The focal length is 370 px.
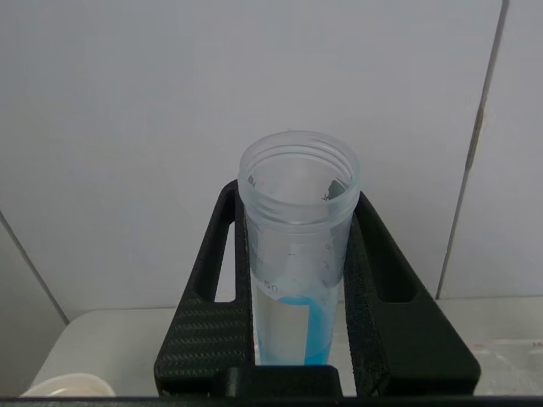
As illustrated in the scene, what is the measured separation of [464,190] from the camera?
0.970 feet

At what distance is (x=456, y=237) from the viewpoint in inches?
12.79

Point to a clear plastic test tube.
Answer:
[298,248]

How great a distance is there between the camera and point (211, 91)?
0.837 ft

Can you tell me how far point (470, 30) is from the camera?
8.96 inches

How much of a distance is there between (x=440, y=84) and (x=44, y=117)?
0.949 ft

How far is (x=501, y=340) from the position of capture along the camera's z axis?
328mm

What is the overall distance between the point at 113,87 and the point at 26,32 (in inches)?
2.47

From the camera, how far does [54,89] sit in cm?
25.9

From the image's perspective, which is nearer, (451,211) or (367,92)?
(367,92)

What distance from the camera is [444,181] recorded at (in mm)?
292

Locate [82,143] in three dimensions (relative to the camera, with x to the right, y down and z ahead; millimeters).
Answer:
(-150, -47, 284)

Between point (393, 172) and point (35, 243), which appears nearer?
point (393, 172)

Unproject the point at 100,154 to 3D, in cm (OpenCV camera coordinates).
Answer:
(-13.8, -4.0, 28.9)

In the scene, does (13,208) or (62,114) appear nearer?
(62,114)

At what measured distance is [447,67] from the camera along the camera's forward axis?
241 mm

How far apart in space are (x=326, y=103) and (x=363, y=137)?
1.55 inches

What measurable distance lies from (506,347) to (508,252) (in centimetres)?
8.2
